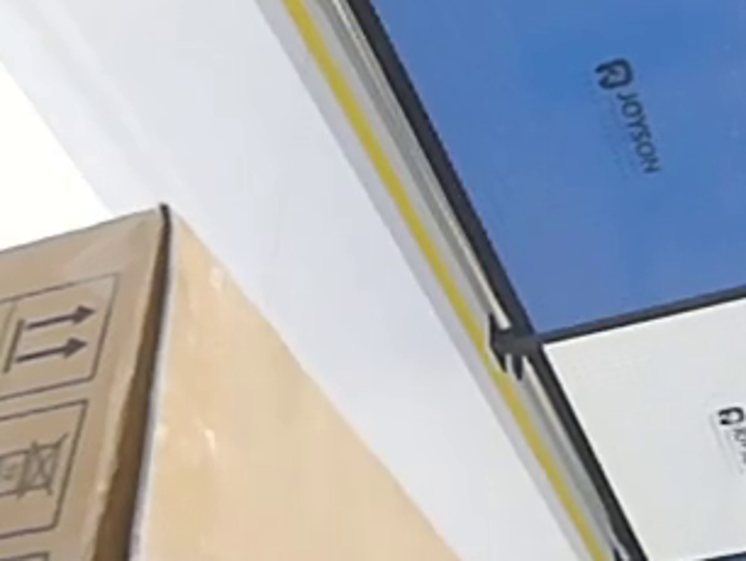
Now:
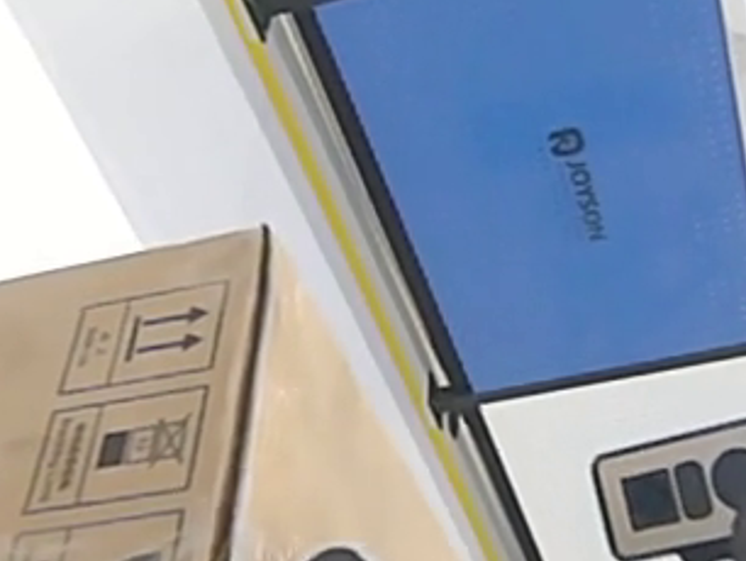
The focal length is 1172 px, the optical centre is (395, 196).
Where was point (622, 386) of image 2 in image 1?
[687, 319]
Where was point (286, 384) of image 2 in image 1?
[196, 383]
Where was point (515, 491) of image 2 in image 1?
[584, 428]
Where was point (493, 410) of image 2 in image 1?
[557, 350]
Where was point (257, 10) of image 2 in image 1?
out of view
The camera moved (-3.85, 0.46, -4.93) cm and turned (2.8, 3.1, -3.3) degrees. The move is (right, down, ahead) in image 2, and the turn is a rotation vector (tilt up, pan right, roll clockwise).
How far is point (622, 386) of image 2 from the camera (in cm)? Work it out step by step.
In image 1: (687, 319)
Lens distortion: small
With the camera's turn undone = (687, 319) rotated by (-2.8, -3.1, 3.3) degrees = (613, 390)
Shift in x = 613 − 622 = -9 px, too small to triangulate
Depth ≈ 346.4 cm
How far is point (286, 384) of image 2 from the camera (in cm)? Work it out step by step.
In image 1: (196, 383)
Lens distortion: small
With the camera's turn undone = (196, 383) rotated by (-2.8, -3.1, 3.3) degrees = (116, 431)
Shift in x = 116 − 286 = -170 px
Pixels from centre = 116 − 395 = -279 px
Depth = (focal length × move right − pixels from centre × move ahead) ÷ shift = (1172 × (-3.85) − (-279) × (-4.93)) ÷ (-170) = (-4512.2 − 1375.47) ÷ (-170) = -5887.67 ÷ (-170) = 34.6 cm
